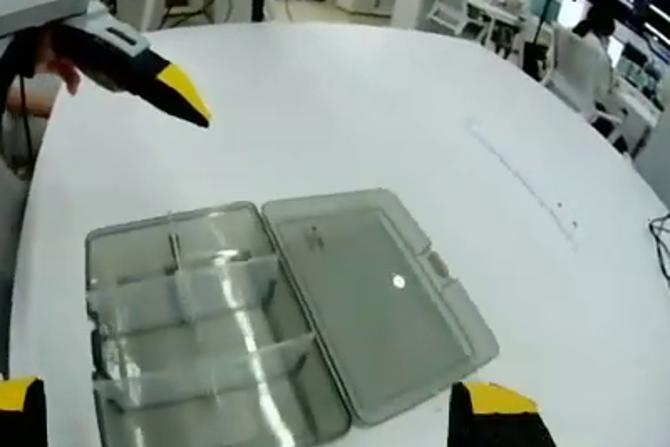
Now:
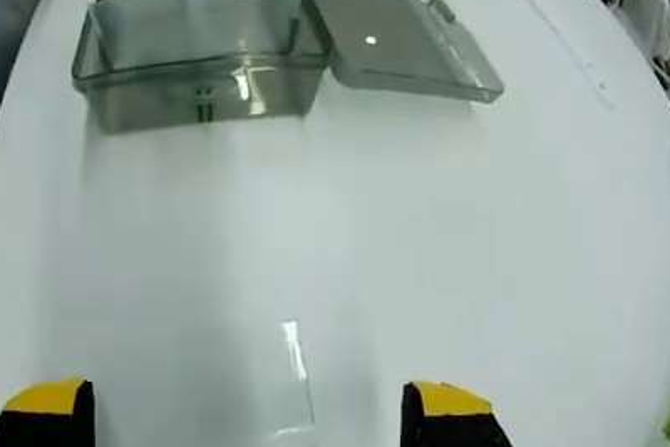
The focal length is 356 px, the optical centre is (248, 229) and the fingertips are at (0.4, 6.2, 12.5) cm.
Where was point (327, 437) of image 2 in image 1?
out of view
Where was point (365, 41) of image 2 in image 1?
[370, 351]
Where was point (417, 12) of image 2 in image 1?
[411, 263]
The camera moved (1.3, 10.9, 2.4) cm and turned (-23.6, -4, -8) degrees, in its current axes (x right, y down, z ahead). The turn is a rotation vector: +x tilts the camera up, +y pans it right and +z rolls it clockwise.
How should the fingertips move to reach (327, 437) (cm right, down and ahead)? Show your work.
In image 1: out of view, so can't triangulate
Depth by eye ~ 13.1 cm
Right of the camera ~ 3.4 cm
Down from the camera ~ 8.9 cm
From the fingertips = (right, down, depth) - fingertips = (3.4, 8.9, 13.1) - (0.4, 6.2, 12.5) = (3.0, 2.7, 0.6) cm
Between the fingers? no
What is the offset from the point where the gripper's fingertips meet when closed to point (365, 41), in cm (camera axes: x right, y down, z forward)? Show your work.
In image 1: (370, 351)
Lens distortion: too large to triangulate
Depth by eye ~ 17.6 cm
Right of the camera ~ 6.8 cm
Down from the camera ~ -10.9 cm
From the fingertips = (right, down, depth) - fingertips = (6.8, -10.9, 17.6) - (0.4, 6.2, 12.5) = (6.4, -17.1, 5.1) cm
Between the fingers? no
